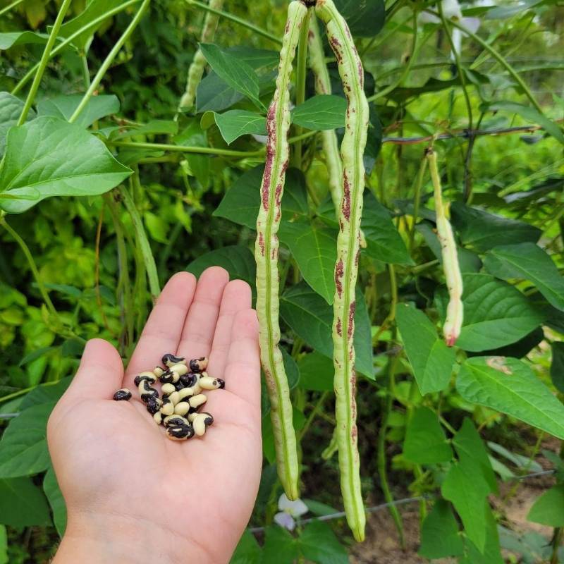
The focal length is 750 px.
(1) How far off is the pile of seed at pixel (177, 395) from the green leaf at pixel (321, 323)? I need it in metres.
Solution: 0.092 m or so.
(2) Give the depth of the pile of seed at pixel (177, 395) relative to the camera. I need it in metres.
Solution: About 0.427 m.
(3) If I'm looking through this camera, how far away is the spot at pixel (230, 445)? I need it in metres.
Solution: 0.407 m or so.
(4) Which object, the spot at pixel (183, 476) or the spot at pixel (469, 258), has more distance to the camera?
Solution: My answer is the spot at pixel (469, 258).
(5) How far are the spot at pixel (469, 258) and the long bean pod at pixel (448, 257) from each other? I need it in metres.
Solution: Estimated: 0.035 m.
(6) What depth would a depth sensor at the camera report for the green leaf at pixel (321, 323)? I need it in metres.
Solution: I'd estimate 0.433 m.
